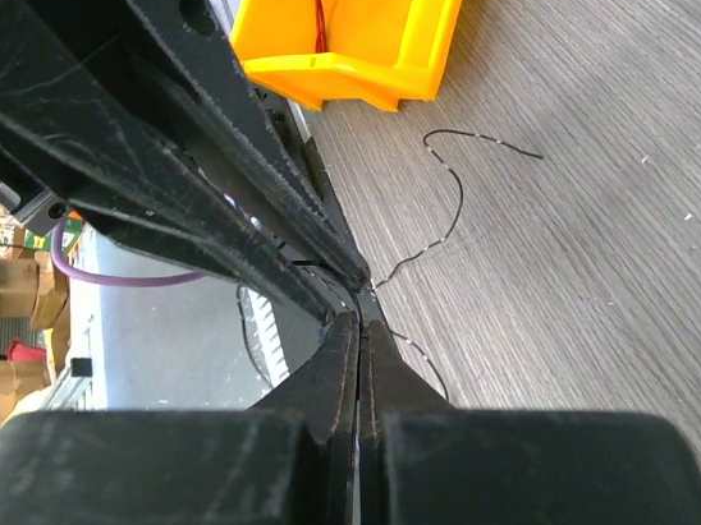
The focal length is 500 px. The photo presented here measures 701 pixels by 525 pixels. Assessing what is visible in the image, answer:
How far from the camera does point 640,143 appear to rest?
0.230 m

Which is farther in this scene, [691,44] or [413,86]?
[413,86]

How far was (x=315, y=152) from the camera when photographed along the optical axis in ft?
1.370

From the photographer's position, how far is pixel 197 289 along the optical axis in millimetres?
525

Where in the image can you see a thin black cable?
[461,193]

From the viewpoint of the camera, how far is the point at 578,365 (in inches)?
9.19

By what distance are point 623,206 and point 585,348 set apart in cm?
7.0

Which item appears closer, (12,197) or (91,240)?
(12,197)

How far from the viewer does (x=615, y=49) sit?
0.246m

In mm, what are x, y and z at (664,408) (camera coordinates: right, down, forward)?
(133, 62, 205)

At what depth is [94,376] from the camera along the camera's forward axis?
709 mm

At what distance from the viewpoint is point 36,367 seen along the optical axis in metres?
2.881

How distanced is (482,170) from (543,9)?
0.096m

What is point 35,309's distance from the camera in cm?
248.4

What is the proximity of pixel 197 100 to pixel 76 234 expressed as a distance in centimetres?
84.5

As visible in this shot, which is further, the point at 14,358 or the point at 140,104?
the point at 14,358

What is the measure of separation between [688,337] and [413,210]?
0.173m

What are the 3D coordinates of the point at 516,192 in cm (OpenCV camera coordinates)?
(9.2, -3.9, 27.4)
